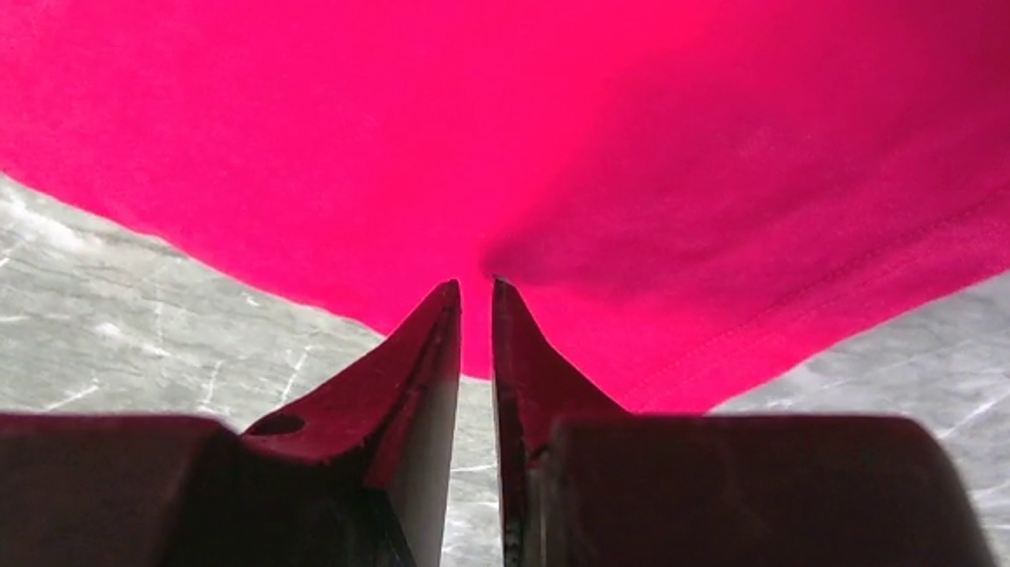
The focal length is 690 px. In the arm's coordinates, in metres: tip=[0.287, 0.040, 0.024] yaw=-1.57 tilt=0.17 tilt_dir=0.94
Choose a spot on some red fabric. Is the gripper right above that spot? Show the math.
Red fabric: at (684, 67)
Spot straight below the gripper: (483, 255)
Offset right in the picture ≈ 0.036 m
Offset up in the picture ≈ 0.053 m
Picture right, in the arm's axes = (cos(yaw), sin(yaw)) = (cos(-1.57), sin(-1.57)) = (0.001, -1.000)
Picture up, in the arm's axes = (-sin(yaw), cos(yaw)) = (1.000, 0.001)
Move = offset right × picture right + offset up × picture up = 0.036 × (0.001, -1.000) + 0.053 × (1.000, 0.001) = (0.053, -0.036) m
Target = tip + move = (0.287, 0.040) + (0.053, -0.036) = (0.340, 0.004) m
Length of the move = √(0.053² + (-0.036)²) = 0.064 m
Lined up (within 0.02 m)? 0.064 ≥ 0.02, so no
